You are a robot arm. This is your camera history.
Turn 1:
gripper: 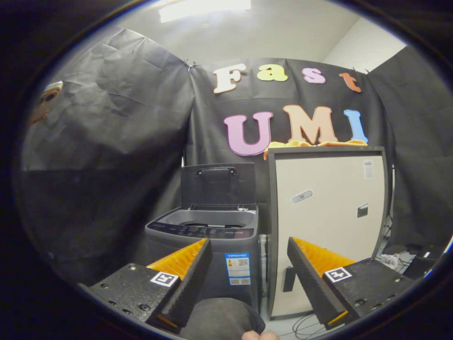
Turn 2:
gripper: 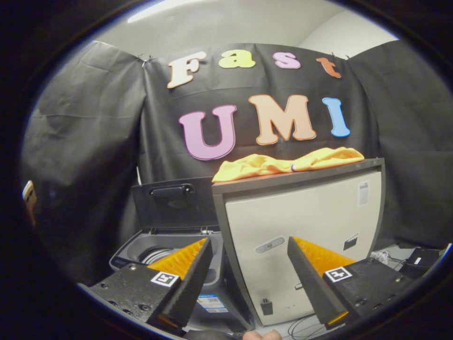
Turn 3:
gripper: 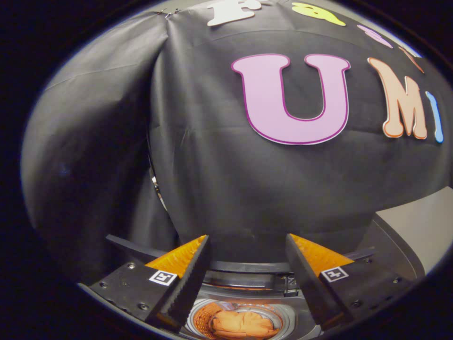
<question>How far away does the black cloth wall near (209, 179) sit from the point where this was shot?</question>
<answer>35.2 cm</answer>
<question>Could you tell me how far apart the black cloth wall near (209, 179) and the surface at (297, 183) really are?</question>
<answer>19.9 cm</answer>
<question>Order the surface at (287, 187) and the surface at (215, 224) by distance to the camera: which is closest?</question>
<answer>the surface at (287, 187)</answer>
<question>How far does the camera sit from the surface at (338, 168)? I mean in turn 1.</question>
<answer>31.4 cm</answer>
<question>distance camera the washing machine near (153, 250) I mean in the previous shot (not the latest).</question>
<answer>46.4 cm</answer>
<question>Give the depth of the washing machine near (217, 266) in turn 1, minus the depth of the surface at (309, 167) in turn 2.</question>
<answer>9.3 cm</answer>
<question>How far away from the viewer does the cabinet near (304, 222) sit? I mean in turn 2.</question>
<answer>22.7 cm</answer>
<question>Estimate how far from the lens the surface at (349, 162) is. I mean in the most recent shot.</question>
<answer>27.2 cm</answer>
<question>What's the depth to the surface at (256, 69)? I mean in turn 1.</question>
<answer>91.4 cm</answer>
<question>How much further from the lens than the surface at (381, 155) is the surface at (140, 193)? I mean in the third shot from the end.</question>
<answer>32.8 cm</answer>
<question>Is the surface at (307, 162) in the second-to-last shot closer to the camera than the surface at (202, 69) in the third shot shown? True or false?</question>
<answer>true</answer>
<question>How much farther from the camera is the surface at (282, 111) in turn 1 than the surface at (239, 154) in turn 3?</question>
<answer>50.7 cm</answer>
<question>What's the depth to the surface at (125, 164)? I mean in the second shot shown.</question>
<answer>61.9 cm</answer>
